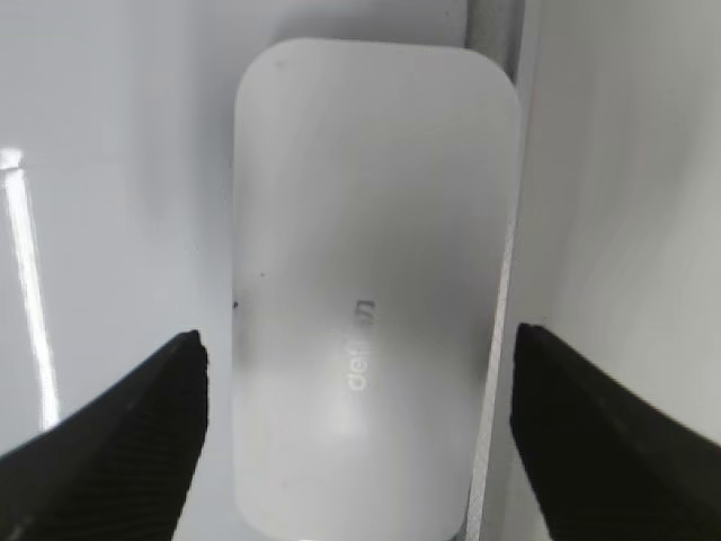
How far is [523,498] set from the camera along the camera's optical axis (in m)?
0.190

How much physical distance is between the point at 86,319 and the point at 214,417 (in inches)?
1.99

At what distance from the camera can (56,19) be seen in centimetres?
14.7

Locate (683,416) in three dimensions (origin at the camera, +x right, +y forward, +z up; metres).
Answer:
(0.103, 0.179, -0.053)

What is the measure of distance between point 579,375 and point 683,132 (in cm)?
9.3

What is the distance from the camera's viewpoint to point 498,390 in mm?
179

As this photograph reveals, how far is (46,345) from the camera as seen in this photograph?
175 mm

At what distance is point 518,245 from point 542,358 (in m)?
0.065

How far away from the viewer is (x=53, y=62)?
150mm

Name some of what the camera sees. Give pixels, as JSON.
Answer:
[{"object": "eraser", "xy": [372, 227]}]

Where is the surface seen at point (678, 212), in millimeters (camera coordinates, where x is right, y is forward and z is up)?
(90, 159, 11)

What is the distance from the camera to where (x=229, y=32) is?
0.146m

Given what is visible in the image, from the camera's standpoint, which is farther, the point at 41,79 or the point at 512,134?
the point at 41,79

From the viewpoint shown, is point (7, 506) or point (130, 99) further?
point (130, 99)

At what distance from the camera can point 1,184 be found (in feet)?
0.527

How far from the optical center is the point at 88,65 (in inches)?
5.91

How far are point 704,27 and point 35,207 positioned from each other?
0.625ft

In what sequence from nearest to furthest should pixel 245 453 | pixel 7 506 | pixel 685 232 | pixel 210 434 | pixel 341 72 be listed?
pixel 7 506 → pixel 341 72 → pixel 245 453 → pixel 685 232 → pixel 210 434
